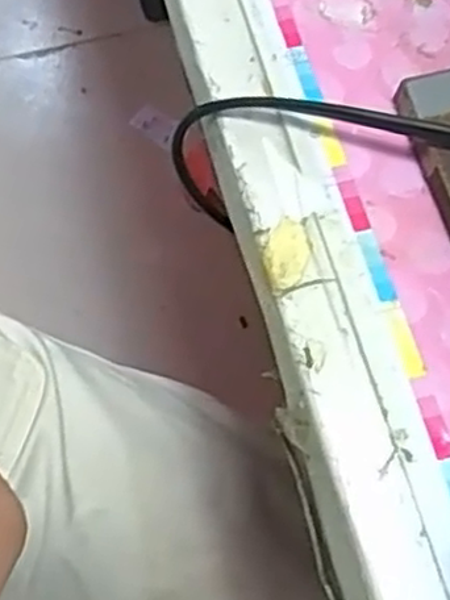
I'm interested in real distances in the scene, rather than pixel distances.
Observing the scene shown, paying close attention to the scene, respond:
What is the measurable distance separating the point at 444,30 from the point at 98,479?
10.11 inches

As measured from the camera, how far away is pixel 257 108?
23.9 centimetres

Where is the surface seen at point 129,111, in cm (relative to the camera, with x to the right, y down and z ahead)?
(-12.1, -24.0, 107.5)

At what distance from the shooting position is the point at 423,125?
22.7cm

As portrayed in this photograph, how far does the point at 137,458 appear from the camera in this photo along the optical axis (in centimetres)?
41.9

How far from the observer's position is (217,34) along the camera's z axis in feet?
0.820

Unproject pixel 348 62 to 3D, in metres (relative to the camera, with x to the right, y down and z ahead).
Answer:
(0.036, -0.070, 0.250)

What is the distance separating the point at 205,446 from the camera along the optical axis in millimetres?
440

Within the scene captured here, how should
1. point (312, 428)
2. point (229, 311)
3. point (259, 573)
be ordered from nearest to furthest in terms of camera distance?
1. point (312, 428)
2. point (259, 573)
3. point (229, 311)

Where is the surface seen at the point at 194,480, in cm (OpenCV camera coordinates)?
(-1.5, 8.5, 42.8)

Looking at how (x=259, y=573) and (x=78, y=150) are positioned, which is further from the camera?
(x=78, y=150)

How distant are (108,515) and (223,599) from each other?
0.070m

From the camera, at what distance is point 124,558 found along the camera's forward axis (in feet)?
1.355

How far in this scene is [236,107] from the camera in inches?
9.44

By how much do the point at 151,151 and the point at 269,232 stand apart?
0.862m

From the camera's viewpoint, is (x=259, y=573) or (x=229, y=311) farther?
(x=229, y=311)

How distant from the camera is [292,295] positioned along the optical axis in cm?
22.7

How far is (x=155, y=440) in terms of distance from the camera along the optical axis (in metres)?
0.426

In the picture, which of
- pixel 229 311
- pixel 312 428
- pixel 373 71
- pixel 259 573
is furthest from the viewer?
pixel 229 311

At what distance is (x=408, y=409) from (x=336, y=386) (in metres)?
0.018

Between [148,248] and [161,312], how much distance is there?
82 millimetres

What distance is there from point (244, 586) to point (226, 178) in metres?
0.249
